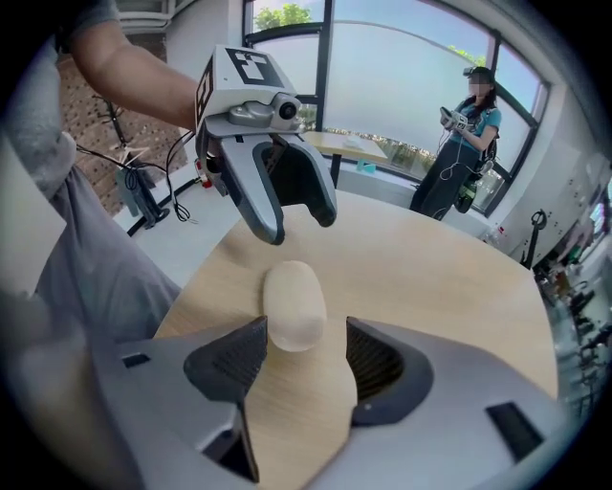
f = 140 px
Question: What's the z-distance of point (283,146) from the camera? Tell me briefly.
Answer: 13.6 centimetres or so.

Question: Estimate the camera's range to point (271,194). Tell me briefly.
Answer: Roughly 9.9 centimetres.

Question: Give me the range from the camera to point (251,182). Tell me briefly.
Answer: The depth is 9.4 centimetres.

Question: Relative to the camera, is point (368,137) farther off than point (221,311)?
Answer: Yes.

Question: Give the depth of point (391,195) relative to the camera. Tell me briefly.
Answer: Around 141.1 centimetres.

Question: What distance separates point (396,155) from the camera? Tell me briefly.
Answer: It's about 134.9 centimetres away.

